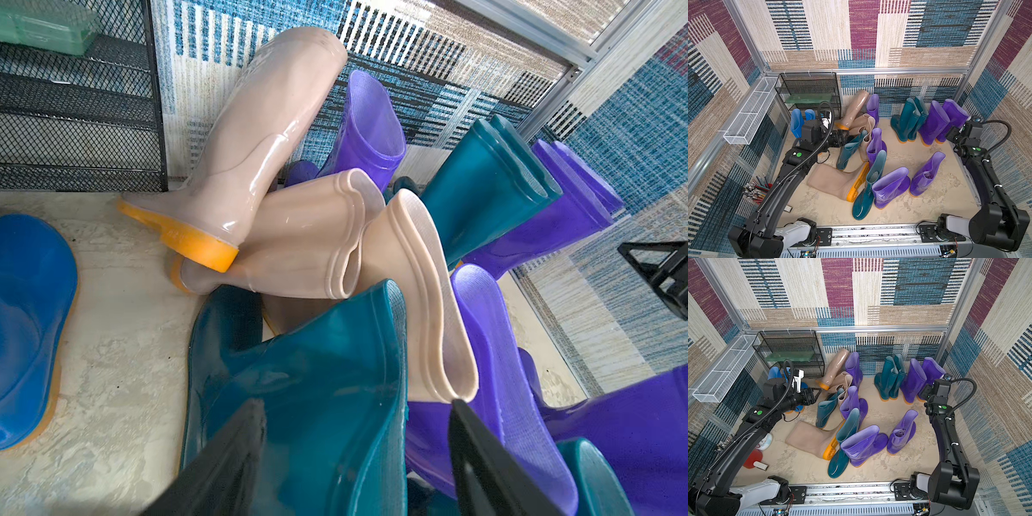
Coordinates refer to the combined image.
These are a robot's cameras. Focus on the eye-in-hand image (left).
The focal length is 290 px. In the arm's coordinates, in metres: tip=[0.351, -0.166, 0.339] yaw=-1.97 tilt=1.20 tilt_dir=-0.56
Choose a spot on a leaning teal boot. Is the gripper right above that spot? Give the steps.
Leaning teal boot: at (315, 380)
Where the gripper would land: (246, 480)
Error right in the picture ≈ 0.022 m
Error up in the picture ≈ 0.053 m
Picture right, in the arm's axes = (cos(yaw), sin(yaw)) = (cos(-1.97), sin(-1.97)) = (-0.389, -0.921)
Picture up, in the arm's axes = (-sin(yaw), cos(yaw)) = (0.921, -0.389)
Move = error right × picture right + error up × picture up = 0.022 × (-0.389, -0.921) + 0.053 × (0.921, -0.389) = (0.040, -0.041) m
New position = tip + move = (0.351, -0.166) + (0.040, -0.041) = (0.391, -0.207) m
Length of the move = √(0.040² + (-0.041)²) = 0.057 m
Lined up (within 0.02 m)? 0.057 ≥ 0.02, so no
